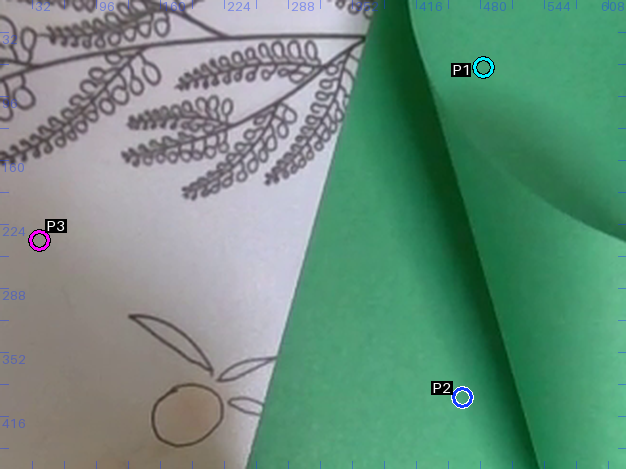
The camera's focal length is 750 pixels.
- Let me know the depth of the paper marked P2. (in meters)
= 0.098
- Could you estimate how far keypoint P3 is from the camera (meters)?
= 0.072
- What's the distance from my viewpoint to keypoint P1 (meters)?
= 0.092
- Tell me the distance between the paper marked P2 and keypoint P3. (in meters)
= 0.057
